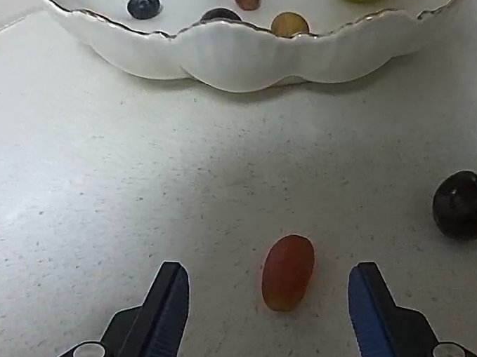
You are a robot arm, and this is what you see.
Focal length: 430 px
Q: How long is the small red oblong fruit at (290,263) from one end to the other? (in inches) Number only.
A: 1.1
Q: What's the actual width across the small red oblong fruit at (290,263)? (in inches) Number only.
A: 0.7
